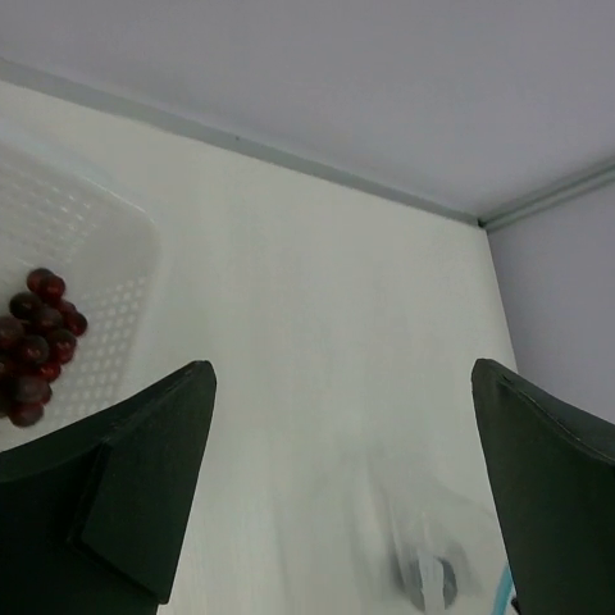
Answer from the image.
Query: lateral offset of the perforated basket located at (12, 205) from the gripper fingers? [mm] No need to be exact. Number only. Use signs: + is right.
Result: -236
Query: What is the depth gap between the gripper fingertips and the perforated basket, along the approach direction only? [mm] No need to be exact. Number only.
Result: 200
